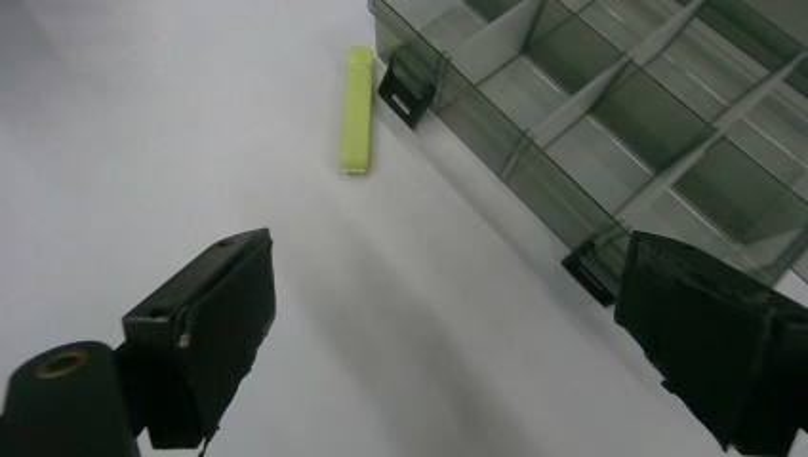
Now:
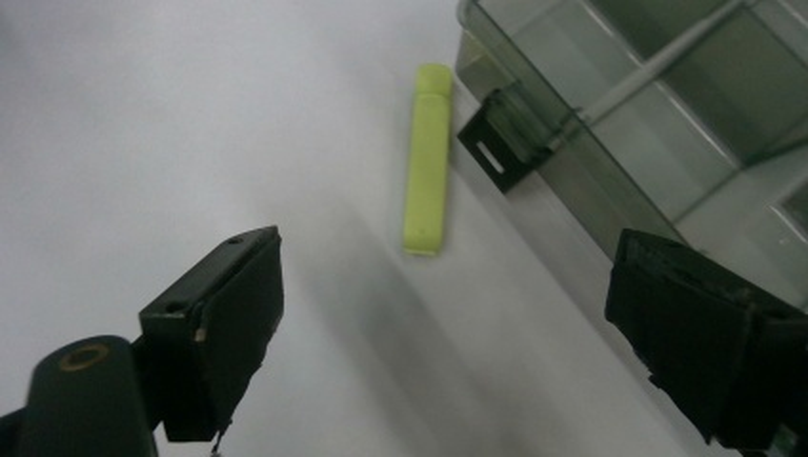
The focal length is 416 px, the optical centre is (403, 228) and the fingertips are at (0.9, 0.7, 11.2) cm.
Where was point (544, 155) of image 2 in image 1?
[430, 90]
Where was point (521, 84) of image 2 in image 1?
[411, 45]
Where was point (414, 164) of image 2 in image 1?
[346, 111]
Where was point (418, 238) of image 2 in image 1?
[350, 160]
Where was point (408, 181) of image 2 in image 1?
[342, 123]
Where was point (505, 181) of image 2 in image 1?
[412, 121]
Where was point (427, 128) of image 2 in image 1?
[356, 88]
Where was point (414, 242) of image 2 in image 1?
[348, 163]
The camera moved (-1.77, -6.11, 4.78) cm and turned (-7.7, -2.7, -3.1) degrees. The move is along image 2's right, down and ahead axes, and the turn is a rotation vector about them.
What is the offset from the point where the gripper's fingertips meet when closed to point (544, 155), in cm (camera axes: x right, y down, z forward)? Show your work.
Match in image 1: (430, 90)
Lens distortion: small
Corrected for the turn = (430, 90) rotated by (7.7, 2.7, 3.1) degrees = (461, 26)
Disparity in y = 26 − 155 = -129 px
Pixels from centre = 26 − 228 = -202 px
Depth = (focal length × move down − pixels from centre × move ahead) / disparity = (416 × (-6.11) − (-202) × 4.78) / (-129) = (-2541.76 − (-965.56)) / (-129) = -1576.2 / (-129) = 12.2 cm
Right of the camera = (x − centre x) × depth / focal length = (544 − 403) × 12.2 / 416 = 4.1 cm
Down from the camera = (y − centre y) × depth / focal length = (155 − 228) × 12.2 / 416 = -2.1 cm
Offset = (right, down, depth) − fingertips = (4.1, -2.1, 12.2) − (0.9, 0.7, 11.2) = (3.2, -2.8, 1.0) cm
Between the fingers? no
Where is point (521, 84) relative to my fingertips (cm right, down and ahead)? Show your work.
Match in image 1: (411, 45)
Lens distortion: small
Corrected for the turn = (411, 45) rotated by (7.7, 2.7, 3.1) degrees = (444, -26)
Disparity in y = -26 − 84 = -110 px
Pixels from centre = -26 − 228 = -254 px
Depth = (focal length × move down − pixels from centre × move ahead) / disparity = (416 × (-6.11) − (-254) × 4.78) / (-110) = (-2541.76 − (-1214.12)) / (-110) = -1327.64 / (-110) = 12.1 cm
Right of the camera = (x − centre x) × depth / focal length = (521 − 403) × 12.1 / 416 = 3.4 cm
Down from the camera = (y − centre y) × depth / focal length = (84 − 228) × 12.1 / 416 = -4.2 cm
Offset = (right, down, depth) − fingertips = (3.4, -4.2, 12.1) − (0.9, 0.7, 11.2) = (2.5, -4.9, 0.9) cm
Between the fingers? no
